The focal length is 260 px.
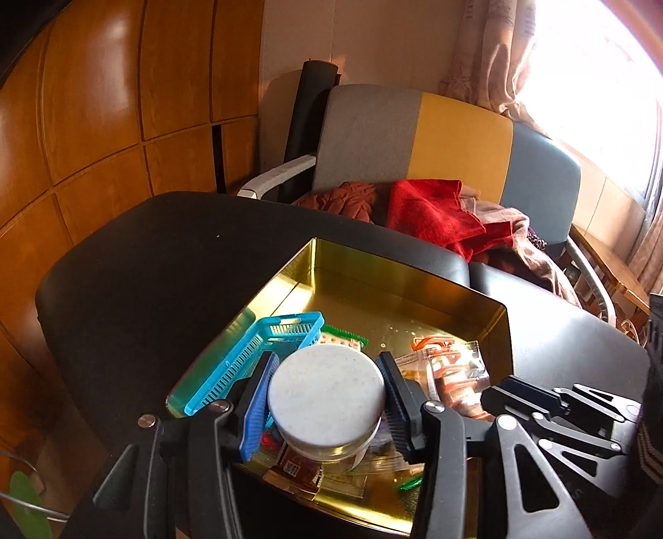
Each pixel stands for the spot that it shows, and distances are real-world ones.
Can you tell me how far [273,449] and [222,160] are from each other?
1264 mm

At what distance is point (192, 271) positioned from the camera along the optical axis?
1.185ft

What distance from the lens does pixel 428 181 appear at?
2.491 feet

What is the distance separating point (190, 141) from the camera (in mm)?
830

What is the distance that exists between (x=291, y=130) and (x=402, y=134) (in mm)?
514

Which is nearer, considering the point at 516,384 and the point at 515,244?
the point at 516,384

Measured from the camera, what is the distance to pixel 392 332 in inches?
11.38

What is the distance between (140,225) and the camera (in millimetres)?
479

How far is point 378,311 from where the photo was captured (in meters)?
0.312

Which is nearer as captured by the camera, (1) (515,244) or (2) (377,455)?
(2) (377,455)

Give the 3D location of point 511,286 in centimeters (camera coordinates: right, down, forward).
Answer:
(35.2, -0.7, 38.8)

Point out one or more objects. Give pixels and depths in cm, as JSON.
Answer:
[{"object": "white jar", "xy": [327, 397], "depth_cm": 9.4}, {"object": "gold tray", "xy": [398, 285], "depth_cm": 32.4}]

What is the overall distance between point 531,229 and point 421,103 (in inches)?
23.48

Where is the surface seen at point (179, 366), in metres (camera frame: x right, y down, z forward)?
(-0.162, 0.085, 0.241)

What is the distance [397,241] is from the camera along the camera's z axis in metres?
0.458

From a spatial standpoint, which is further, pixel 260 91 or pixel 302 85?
pixel 260 91

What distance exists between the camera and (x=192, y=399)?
18.2 centimetres

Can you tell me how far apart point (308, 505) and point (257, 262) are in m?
0.337
